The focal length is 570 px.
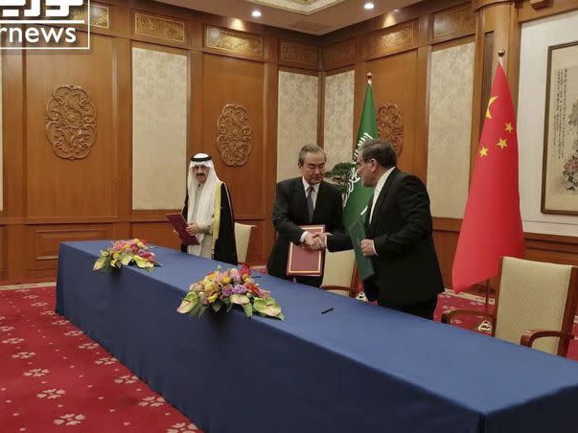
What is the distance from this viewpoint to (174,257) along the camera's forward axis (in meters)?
4.25

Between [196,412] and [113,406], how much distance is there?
605 millimetres

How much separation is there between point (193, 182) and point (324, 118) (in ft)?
16.2

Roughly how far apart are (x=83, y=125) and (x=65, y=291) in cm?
306

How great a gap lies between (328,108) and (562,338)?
6.89 meters

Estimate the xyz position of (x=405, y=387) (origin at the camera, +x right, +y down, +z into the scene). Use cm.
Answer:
(33, 49, 161)

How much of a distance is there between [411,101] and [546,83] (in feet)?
6.78

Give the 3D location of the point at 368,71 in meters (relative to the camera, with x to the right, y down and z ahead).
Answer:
(1.17, -2.13, 8.32)

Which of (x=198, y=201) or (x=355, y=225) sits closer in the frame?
(x=355, y=225)

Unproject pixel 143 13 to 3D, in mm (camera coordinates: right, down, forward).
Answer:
(-1974, -2747, 7713)

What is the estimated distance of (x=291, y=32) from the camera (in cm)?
895

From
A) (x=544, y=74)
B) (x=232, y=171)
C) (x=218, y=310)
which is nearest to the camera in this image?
(x=218, y=310)

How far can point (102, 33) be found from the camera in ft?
24.4

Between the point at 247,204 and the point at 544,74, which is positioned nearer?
the point at 544,74

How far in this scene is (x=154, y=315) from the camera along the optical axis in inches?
128

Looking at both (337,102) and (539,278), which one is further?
(337,102)

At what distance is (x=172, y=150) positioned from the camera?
8045 mm

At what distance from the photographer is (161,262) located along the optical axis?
13.1 feet

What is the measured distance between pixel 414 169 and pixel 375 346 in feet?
19.4

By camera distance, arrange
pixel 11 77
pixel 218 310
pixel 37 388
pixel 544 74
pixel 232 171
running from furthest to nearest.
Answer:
pixel 232 171, pixel 11 77, pixel 544 74, pixel 37 388, pixel 218 310

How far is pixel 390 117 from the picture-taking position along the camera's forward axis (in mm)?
7936

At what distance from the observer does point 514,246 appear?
473cm

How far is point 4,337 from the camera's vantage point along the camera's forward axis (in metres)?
4.52
